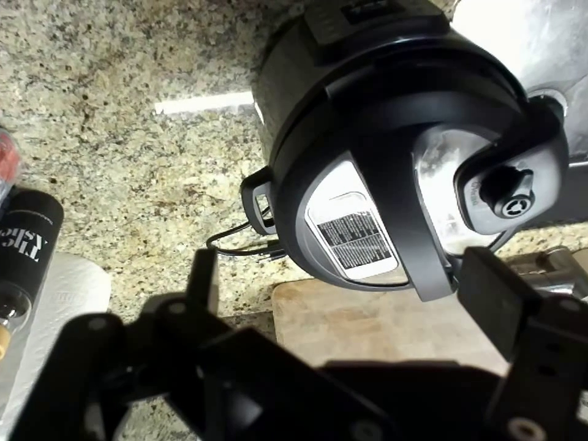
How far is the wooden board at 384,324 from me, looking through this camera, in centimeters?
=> 68.4 cm.
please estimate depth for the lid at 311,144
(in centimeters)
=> 33.2 cm.
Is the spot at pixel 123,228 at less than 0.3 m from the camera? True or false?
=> False.
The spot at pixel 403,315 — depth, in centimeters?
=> 69.7 cm.
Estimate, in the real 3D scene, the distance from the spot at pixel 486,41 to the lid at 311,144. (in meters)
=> 0.495 m.
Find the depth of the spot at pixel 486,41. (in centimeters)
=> 69.1 cm.
